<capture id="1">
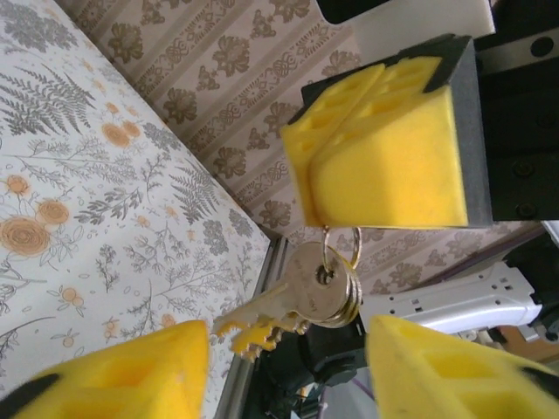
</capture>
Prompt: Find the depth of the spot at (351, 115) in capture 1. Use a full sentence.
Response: Measured from the camera, the spot at (351, 115) in capture 1 is 8.9 cm away.

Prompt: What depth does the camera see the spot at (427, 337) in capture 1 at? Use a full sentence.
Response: The image puts the spot at (427, 337) in capture 1 at a depth of 7.6 cm.

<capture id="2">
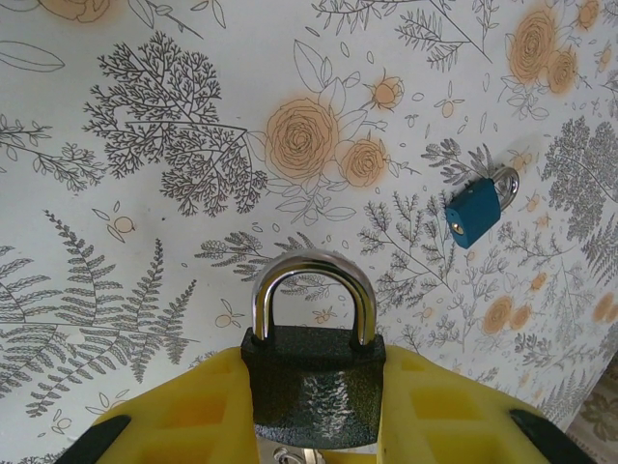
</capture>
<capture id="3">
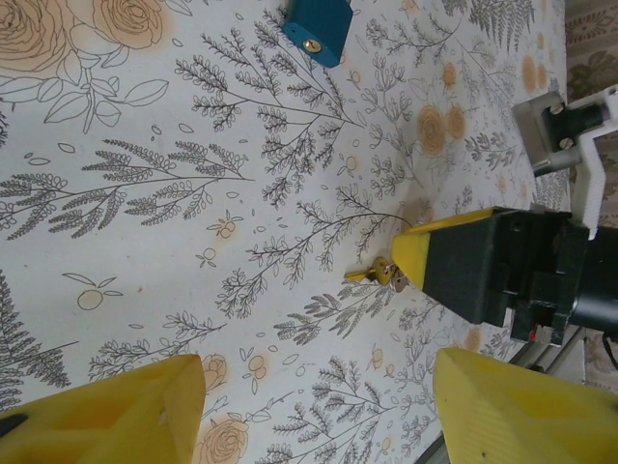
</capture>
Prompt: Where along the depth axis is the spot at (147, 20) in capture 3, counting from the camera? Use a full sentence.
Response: The spot at (147, 20) in capture 3 lies at roughly 15.5 cm from the camera.

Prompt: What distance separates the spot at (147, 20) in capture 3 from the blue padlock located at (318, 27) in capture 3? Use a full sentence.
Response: The straight-line distance between the spot at (147, 20) in capture 3 and the blue padlock located at (318, 27) in capture 3 is 8.6 cm.

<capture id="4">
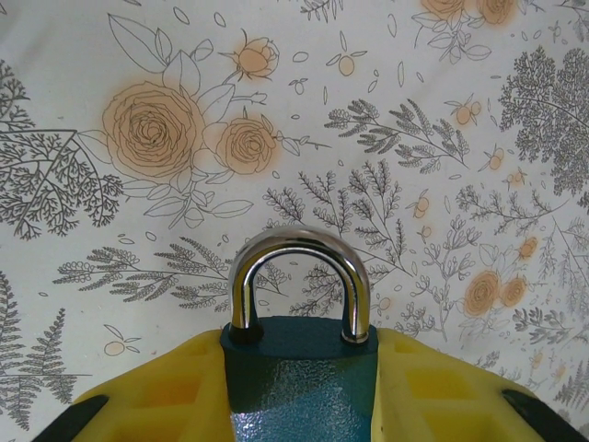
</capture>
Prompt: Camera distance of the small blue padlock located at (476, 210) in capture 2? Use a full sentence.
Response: The camera sees the small blue padlock located at (476, 210) in capture 2 at a depth of 25.0 cm.

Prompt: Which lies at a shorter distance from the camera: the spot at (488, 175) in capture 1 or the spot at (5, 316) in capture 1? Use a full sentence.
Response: Depth-wise, of the spot at (488, 175) in capture 1 and the spot at (5, 316) in capture 1, the nearer is the spot at (488, 175) in capture 1.

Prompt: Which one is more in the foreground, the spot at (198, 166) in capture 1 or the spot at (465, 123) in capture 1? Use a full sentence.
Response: From the camera's viewpoint, the closer of the spot at (198, 166) in capture 1 and the spot at (465, 123) in capture 1 is the spot at (465, 123) in capture 1.

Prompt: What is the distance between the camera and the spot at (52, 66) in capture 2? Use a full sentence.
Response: The camera's distance to the spot at (52, 66) in capture 2 comes out to 13.2 cm.

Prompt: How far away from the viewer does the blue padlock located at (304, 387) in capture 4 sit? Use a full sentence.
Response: The range from the camera to the blue padlock located at (304, 387) in capture 4 is 7.8 cm.

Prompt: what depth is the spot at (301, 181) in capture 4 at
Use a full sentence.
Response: The scene depth at the spot at (301, 181) in capture 4 is 18.7 cm.

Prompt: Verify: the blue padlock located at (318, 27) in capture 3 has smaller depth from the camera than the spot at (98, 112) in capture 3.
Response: No.

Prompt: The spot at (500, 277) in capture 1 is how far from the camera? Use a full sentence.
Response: Seen from the camera, the spot at (500, 277) in capture 1 lies at a depth of 39.4 cm.

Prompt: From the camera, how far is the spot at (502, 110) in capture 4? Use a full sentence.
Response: The spot at (502, 110) in capture 4 sits 23.5 cm from the camera.

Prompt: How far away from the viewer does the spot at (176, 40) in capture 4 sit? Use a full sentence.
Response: The camera's distance to the spot at (176, 40) in capture 4 comes out to 14.6 cm.

